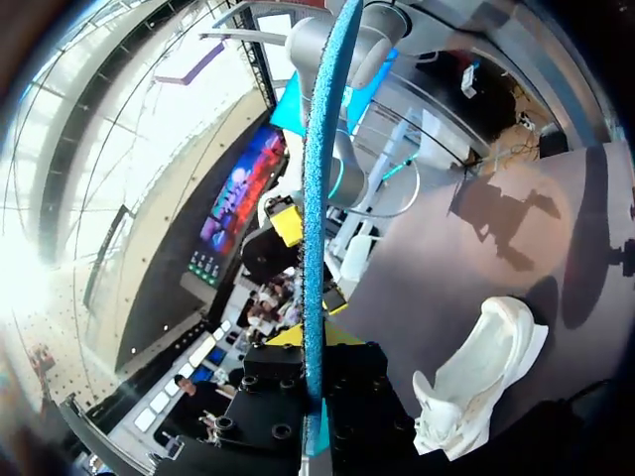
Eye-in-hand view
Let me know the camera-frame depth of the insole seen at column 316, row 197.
Approximately 59 mm.

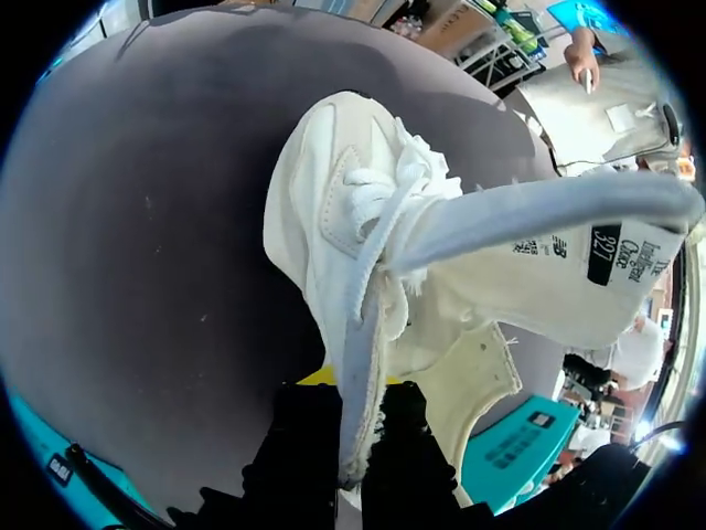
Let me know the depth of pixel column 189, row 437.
Approximately 134 mm.

